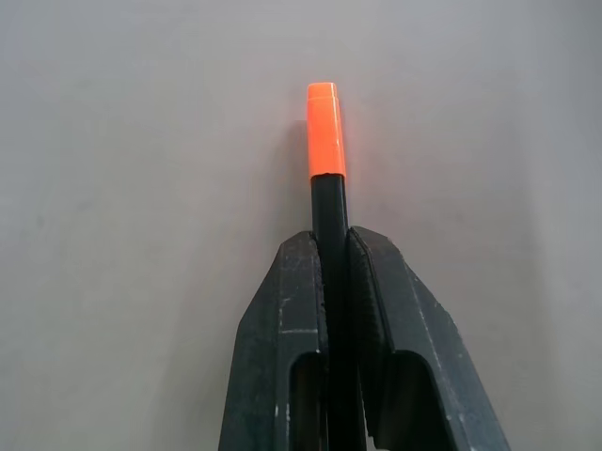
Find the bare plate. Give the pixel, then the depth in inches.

No bare plate visible.

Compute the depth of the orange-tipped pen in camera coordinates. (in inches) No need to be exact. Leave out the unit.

4

